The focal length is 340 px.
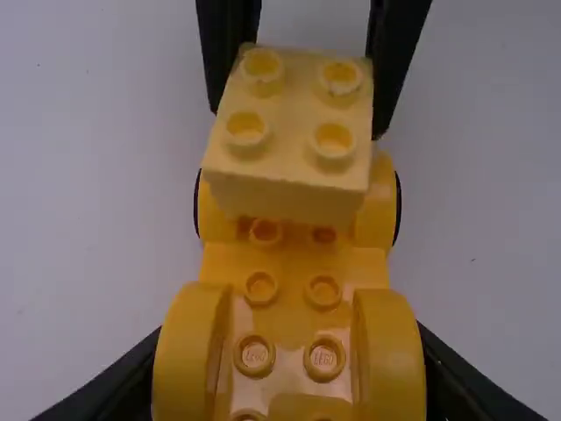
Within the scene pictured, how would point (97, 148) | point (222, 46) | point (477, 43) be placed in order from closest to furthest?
1. point (222, 46)
2. point (97, 148)
3. point (477, 43)

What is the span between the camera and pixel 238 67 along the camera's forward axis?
77mm

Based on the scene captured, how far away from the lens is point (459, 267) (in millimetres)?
114

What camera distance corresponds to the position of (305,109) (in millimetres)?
73

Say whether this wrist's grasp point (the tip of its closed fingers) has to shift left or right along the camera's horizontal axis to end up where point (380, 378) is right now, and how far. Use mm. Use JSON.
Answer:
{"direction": "right", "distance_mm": 17}

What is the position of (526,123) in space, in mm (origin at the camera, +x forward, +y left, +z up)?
(152, -107, 41)

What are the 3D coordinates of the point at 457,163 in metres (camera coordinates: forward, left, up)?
(0.139, -0.069, 0.021)

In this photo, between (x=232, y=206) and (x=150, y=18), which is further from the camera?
(x=150, y=18)

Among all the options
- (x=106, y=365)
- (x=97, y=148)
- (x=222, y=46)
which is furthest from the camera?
(x=97, y=148)

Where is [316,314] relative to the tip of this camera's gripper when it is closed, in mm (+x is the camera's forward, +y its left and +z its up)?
(-9, -7, 9)

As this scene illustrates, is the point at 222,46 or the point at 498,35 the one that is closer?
the point at 222,46

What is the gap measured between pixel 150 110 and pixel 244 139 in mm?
111

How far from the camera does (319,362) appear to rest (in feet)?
0.262

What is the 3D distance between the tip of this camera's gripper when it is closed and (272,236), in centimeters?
2.9

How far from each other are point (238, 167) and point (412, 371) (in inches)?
2.03

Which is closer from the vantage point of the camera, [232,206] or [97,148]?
[232,206]

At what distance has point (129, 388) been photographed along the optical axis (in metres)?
0.061

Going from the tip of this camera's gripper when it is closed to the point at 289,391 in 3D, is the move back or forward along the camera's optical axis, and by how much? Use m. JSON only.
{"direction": "back", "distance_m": 0.018}

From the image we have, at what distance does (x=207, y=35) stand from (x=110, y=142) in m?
0.093

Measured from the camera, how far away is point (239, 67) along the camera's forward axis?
0.249ft

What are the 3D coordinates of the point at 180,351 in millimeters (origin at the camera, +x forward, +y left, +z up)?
(71, 22, -29)

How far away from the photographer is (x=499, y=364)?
0.097 metres

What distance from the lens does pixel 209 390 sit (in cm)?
7.1

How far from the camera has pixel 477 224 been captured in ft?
0.405

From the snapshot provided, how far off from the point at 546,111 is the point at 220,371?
0.580ft

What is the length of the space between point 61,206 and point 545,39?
25.4cm

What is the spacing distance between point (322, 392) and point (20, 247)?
112mm
